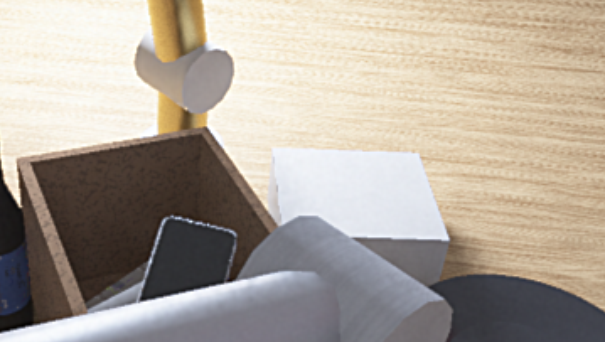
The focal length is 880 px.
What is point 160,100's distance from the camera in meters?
1.07

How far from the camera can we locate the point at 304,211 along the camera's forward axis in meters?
0.97

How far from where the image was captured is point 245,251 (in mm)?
845

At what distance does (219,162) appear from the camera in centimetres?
86.6

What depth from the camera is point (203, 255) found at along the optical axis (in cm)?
78.4

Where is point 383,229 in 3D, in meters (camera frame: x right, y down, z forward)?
(0.084, 0.063, 0.960)

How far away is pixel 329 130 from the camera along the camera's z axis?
4.123 feet

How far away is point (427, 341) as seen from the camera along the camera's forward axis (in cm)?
48.1

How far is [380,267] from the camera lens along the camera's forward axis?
476 mm

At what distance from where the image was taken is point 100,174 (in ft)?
2.86
